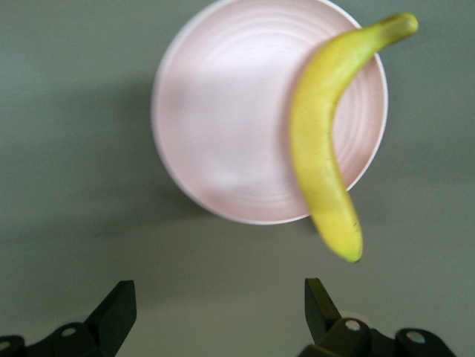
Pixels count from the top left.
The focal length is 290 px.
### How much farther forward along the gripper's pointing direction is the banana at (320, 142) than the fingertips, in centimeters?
Still 8.4 cm.

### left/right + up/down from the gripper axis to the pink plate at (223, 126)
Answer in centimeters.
The gripper should go 0.2 cm to the left and 9.6 cm up.

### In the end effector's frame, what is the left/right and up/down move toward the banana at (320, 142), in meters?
To center the banana at (320, 142) on the tool axis, the gripper moves 0.079 m to the right and 0.081 m up.

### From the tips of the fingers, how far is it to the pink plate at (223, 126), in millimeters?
About 149 mm straight-line.

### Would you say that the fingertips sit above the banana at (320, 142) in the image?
No.

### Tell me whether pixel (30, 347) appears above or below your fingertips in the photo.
Pixel (30, 347) appears below the fingertips in the photo.

